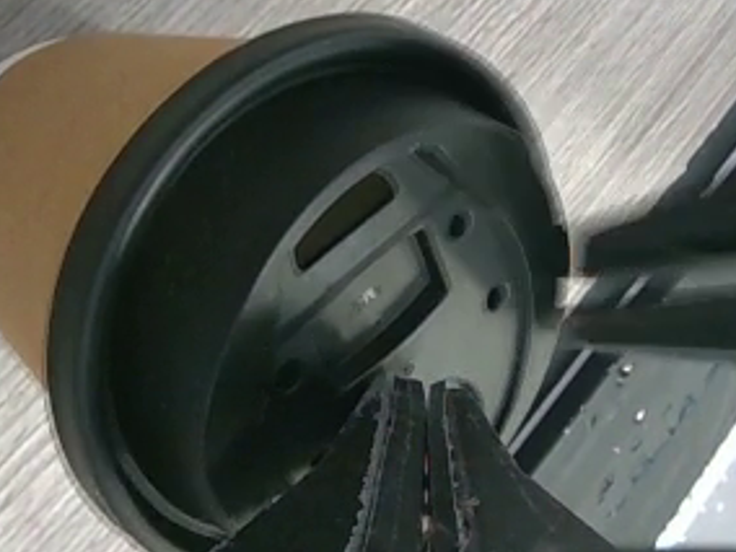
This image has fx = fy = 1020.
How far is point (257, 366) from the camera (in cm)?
12.8
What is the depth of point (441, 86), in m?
0.149
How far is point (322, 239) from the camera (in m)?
0.130
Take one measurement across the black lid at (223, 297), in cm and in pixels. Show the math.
Actual span ≈ 7.6 cm
Opposite edges: (47, 369), (542, 169)
Span in the image = √((542 − 47)² + (369 − 169)²) = 534 px
